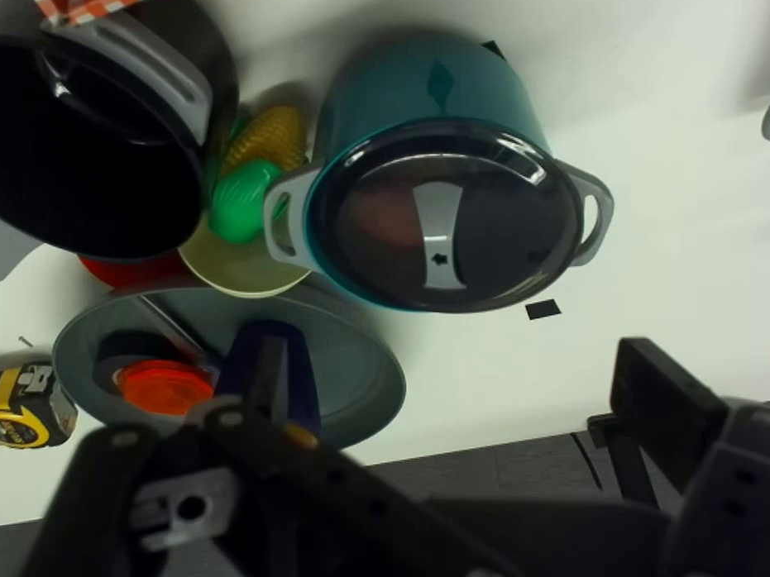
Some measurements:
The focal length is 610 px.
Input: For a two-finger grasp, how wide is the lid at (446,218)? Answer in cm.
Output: 11.2 centimetres
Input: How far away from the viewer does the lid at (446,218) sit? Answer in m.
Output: 0.241 metres
